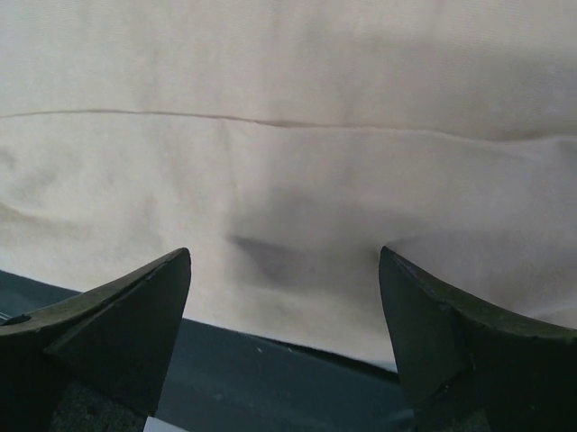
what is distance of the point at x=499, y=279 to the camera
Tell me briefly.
Approximately 14.2 cm.
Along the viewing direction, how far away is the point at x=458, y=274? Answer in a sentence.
It's 14.6 cm away.
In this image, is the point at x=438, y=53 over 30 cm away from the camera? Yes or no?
no
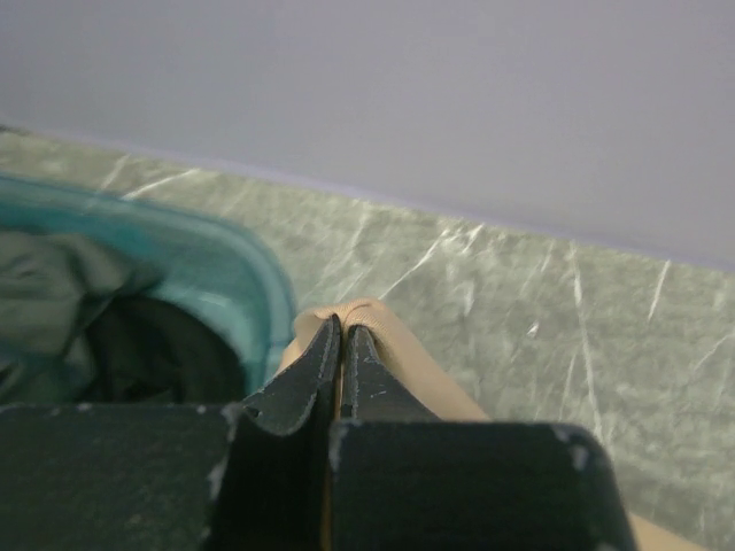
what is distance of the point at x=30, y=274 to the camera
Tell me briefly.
Approximately 29.9 cm.
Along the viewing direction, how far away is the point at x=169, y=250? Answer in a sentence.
It's 33.6 cm away.
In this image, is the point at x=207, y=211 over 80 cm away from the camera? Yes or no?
no
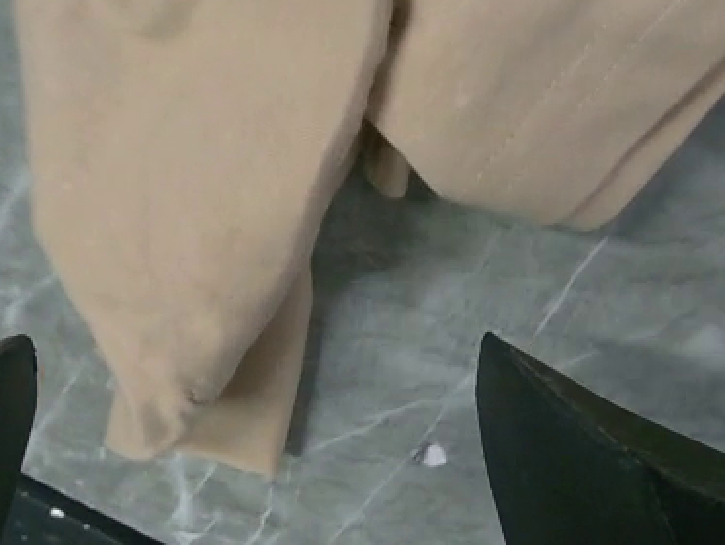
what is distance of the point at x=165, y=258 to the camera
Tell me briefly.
Approximately 18.9 cm.
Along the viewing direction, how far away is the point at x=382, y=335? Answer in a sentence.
It's 22.7 cm away.
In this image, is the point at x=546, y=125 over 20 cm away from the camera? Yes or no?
no
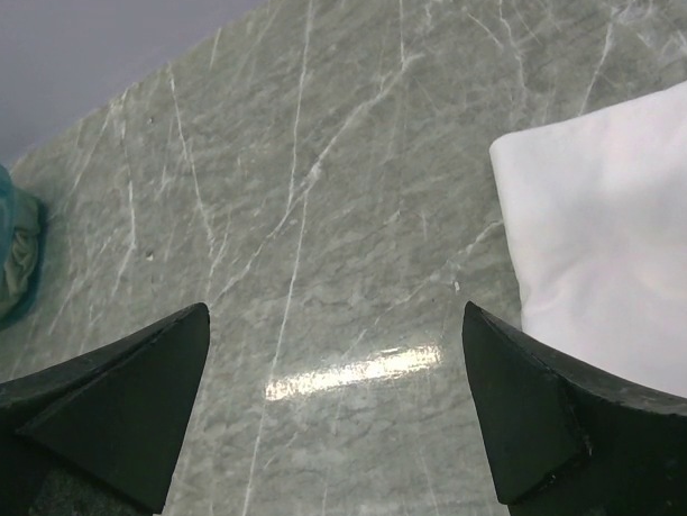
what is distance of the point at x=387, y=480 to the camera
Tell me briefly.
Approximately 32.9 cm.
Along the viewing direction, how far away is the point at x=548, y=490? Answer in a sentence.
It's 8.3 cm away.
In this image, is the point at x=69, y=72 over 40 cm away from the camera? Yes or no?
yes
